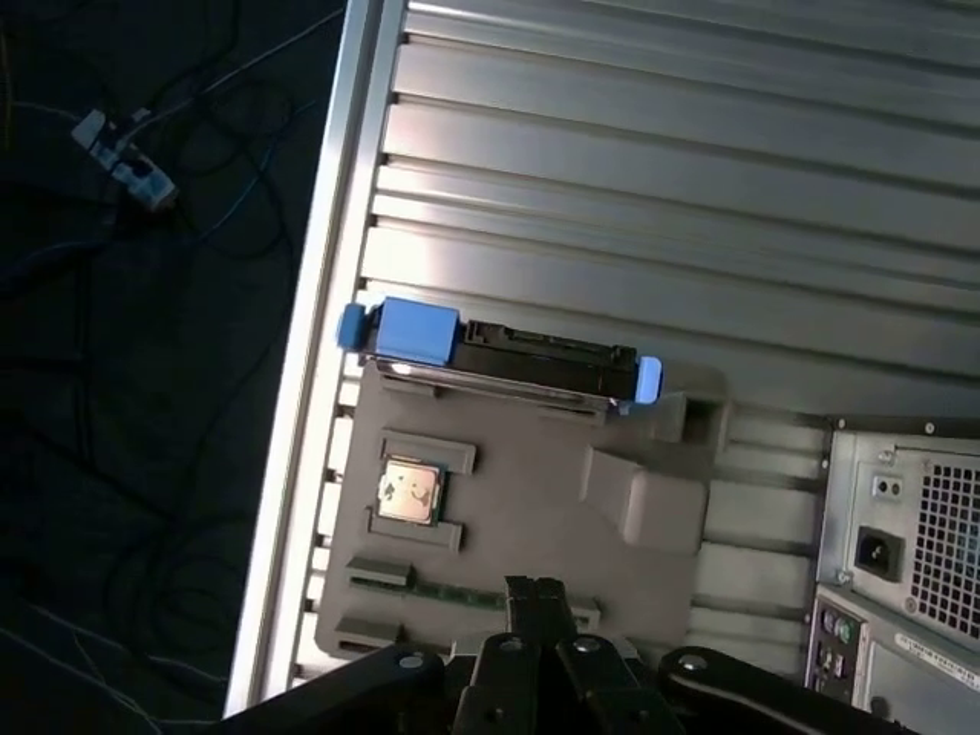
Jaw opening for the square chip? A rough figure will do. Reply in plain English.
Approximately 0.03 meters.
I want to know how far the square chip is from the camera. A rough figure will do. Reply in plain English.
Estimated at 0.35 meters.
